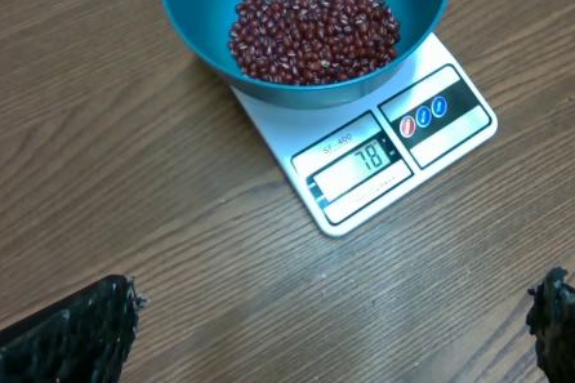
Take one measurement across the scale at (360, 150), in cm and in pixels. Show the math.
Physical size ~ 15.2 cm
Edge pixels: (282, 167), (453, 57)
Size in pixels = sqrt((453 - 282)**2 + (167 - 57)**2) = 203 px
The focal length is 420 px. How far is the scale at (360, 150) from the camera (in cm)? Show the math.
Distance = focal length * physical size / size in pixels = 420 * 15.2 / 203 = 31.4 cm
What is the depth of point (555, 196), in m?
0.305
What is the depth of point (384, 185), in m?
0.289
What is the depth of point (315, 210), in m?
0.280
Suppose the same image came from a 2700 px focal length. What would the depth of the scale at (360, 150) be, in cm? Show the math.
Distance = focal length * physical size / size in pixels = 2700 * 15.2 / 203 = 202.2 cm
